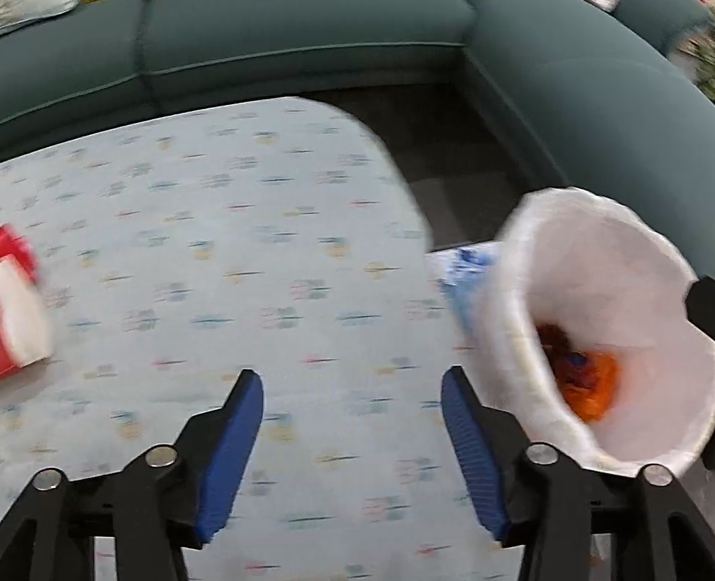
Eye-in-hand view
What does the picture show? A gripper with blue pads is above a pale, patterned surface, with a white-lined bin holding some orange trash on the right and a dark green sofa behind.
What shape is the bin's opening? Round, roughly oval
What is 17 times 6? 17 times 6 is 102.
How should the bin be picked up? Grip its rim and keep it upright
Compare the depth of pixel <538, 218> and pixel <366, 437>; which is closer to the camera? That would be pixel <366, 437>.
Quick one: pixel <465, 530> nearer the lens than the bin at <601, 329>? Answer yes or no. Yes
